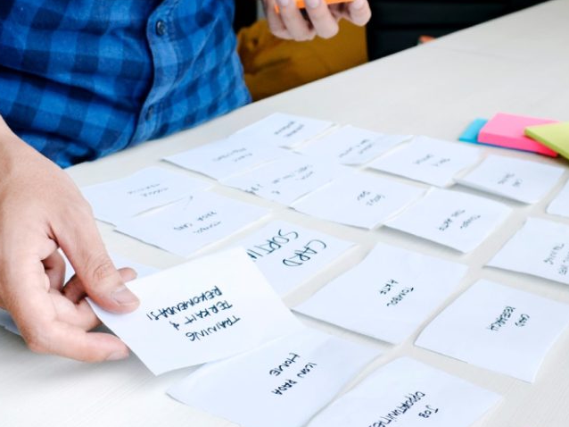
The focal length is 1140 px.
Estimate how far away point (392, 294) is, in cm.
63.7
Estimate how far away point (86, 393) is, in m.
0.558
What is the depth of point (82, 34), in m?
0.841
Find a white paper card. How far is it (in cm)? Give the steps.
Pixel: (276, 382)
Opposite edges: (169, 395), (378, 353)
Span in the image = sqrt((378 - 169)^2 + (395 - 353)^2) = 213 px
Physical span: about 10.6 cm
Depth = focal length * physical span / span in the image = 1140 * 10.6 / 213 = 56.7 cm
